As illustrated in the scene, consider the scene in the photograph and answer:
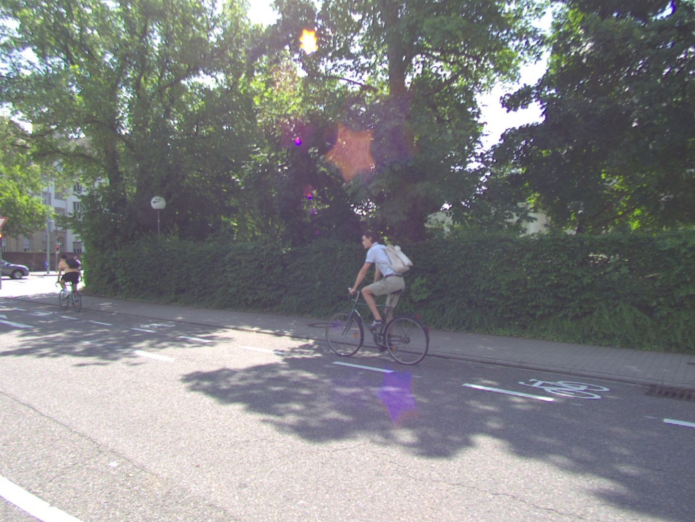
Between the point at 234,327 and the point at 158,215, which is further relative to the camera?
the point at 158,215

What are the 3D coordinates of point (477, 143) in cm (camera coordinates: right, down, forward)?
(284, -253, 1069)

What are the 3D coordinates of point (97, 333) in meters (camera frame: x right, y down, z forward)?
(-5.39, 1.52, 10.02)

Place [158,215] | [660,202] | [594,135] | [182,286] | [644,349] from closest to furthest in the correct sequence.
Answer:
[644,349], [594,135], [660,202], [182,286], [158,215]

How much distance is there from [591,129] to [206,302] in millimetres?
11411

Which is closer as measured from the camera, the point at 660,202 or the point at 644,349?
the point at 644,349

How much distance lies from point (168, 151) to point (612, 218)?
1408 cm

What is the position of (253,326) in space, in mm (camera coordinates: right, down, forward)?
(-2165, 1465, 10873)

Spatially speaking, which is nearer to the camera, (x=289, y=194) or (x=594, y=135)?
(x=594, y=135)

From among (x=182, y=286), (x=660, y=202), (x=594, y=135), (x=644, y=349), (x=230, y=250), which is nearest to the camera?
(x=644, y=349)

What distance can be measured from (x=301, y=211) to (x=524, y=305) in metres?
7.47

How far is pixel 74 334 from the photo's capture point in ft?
32.2

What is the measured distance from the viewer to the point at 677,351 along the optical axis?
25.4 feet

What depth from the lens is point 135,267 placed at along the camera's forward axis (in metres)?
17.2

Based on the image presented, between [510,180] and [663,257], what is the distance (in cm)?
683

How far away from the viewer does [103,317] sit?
1351 centimetres

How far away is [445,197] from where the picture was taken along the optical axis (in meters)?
9.86

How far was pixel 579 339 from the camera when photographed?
850 cm

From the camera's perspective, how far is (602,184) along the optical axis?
10.9 metres

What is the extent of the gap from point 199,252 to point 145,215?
5.21 m

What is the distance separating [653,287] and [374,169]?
208 inches

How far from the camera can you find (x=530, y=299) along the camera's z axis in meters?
9.15

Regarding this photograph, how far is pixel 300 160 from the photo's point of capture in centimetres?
1229
